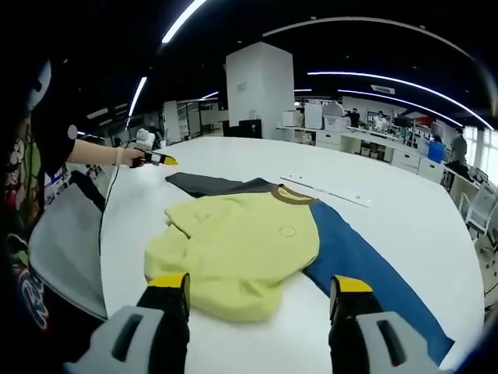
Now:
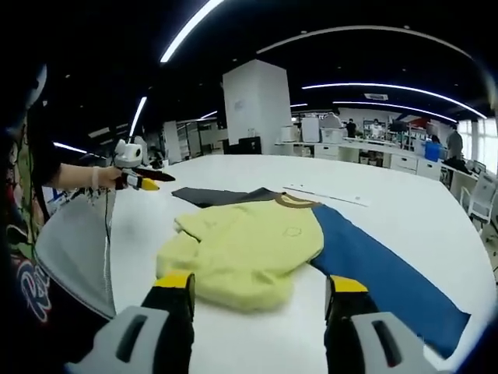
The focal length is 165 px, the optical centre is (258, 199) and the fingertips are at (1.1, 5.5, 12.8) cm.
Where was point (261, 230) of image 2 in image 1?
[254, 228]
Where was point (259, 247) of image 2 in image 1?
[250, 249]
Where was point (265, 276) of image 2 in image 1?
[253, 287]
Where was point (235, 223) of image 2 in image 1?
[228, 217]
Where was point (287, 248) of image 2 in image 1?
[280, 253]
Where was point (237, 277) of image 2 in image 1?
[225, 284]
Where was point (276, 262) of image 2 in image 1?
[268, 268]
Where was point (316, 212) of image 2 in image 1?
[313, 210]
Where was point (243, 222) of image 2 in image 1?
[236, 217]
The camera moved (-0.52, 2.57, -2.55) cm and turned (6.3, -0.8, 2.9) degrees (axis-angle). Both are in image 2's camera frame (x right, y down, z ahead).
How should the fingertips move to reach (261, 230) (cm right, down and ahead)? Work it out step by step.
Match in image 1: (254, 228)
Lens distortion: small
Without the rotation = (254, 228) rotated by (-6.3, 0.8, -2.9) degrees = (258, 247)
Disparity in y = 247 − 230 = 17 px
Pixels from centre = 247 − 199 = 48 px
Depth = (focal length × move down − pixels from centre × move ahead) / disparity = (165 × 2.57 − 48 × (-2.55)) / 17 = (424.05 − (-122.4)) / 17 = 546.45 / 17 = 32.1 cm
Right of the camera = (x − centre x) × depth / focal length = (261 − 258) × 32.1 / 165 = 0.6 cm
Down from the camera = (y − centre y) × depth / focal length = (230 − 199) × 32.1 / 165 = 6.0 cm
Offset = (right, down, depth) − fingertips = (0.6, 6.0, 32.1) − (1.1, 5.5, 12.8) = (-0.5, 0.5, 19.3) cm
Is that point where the fingertips would close? no
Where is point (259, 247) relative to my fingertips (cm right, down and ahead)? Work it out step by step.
Match in image 1: (250, 249)
Lens distortion: small
Without the rotation = (250, 249) rotated by (-6.3, 0.8, -2.9) degrees = (255, 270)
Disparity in y = 270 − 247 = 23 px
Pixels from centre = 270 − 199 = 71 px
Depth = (focal length × move down − pixels from centre × move ahead) / disparity = (165 × 2.57 − 71 × (-2.55)) / 23 = (424.05 − (-181.05)) / 23 = 605.1 / 23 = 26.3 cm
Right of the camera ≈ 0.2 cm
Down from the camera ≈ 7.9 cm
Offset = (right, down, depth) − fingertips = (0.2, 7.9, 26.3) − (1.1, 5.5, 12.8) = (-0.9, 2.4, 13.5) cm
Is that point where the fingertips would close? no
